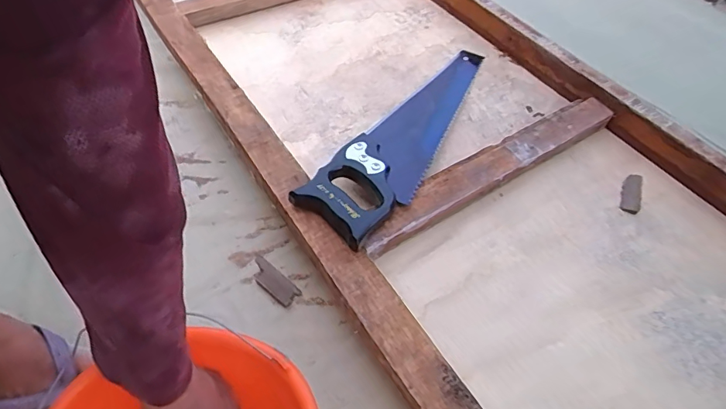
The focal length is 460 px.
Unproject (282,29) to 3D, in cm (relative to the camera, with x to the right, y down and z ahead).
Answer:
(-16.2, -35.2, 92.2)

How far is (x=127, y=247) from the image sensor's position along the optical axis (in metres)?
0.27

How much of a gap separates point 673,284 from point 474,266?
0.887 ft

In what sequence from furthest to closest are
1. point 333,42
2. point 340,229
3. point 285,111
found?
point 333,42, point 285,111, point 340,229

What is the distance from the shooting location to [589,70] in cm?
78.4

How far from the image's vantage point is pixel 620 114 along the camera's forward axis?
76.6cm

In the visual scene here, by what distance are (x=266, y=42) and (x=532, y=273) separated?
0.65 meters

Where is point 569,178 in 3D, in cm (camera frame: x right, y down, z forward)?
(31.9, -4.0, 70.6)

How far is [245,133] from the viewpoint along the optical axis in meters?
0.69

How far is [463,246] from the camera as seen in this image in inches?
24.67

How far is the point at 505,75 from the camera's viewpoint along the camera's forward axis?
0.86m

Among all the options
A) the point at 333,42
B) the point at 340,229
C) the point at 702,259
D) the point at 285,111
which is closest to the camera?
the point at 340,229

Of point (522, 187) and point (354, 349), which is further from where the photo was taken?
point (522, 187)

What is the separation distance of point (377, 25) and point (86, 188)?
0.83m

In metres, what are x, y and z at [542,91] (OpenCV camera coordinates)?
(0.335, -0.211, 0.850)

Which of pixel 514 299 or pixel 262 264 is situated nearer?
pixel 514 299

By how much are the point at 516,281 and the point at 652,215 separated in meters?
0.25

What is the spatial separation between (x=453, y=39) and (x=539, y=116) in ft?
0.86

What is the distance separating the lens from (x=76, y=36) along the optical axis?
7.40 inches

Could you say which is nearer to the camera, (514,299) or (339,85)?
(514,299)

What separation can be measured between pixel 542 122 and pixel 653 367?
38.8 cm

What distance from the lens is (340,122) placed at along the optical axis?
2.537 ft

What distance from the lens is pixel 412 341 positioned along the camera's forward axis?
1.673 ft
